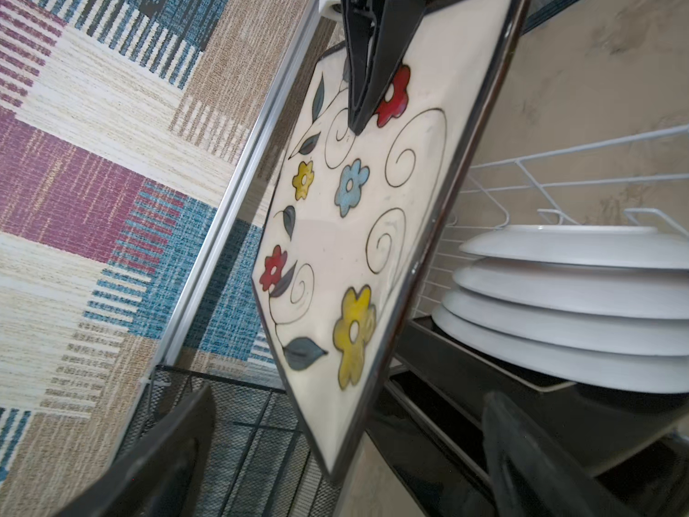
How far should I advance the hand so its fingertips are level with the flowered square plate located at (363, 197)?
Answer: 102 millimetres
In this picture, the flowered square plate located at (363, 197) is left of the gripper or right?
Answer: Right
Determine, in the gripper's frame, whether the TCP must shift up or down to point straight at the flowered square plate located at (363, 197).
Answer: Up
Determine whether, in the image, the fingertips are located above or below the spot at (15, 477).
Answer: Above
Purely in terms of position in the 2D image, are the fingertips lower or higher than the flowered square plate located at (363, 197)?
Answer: Lower
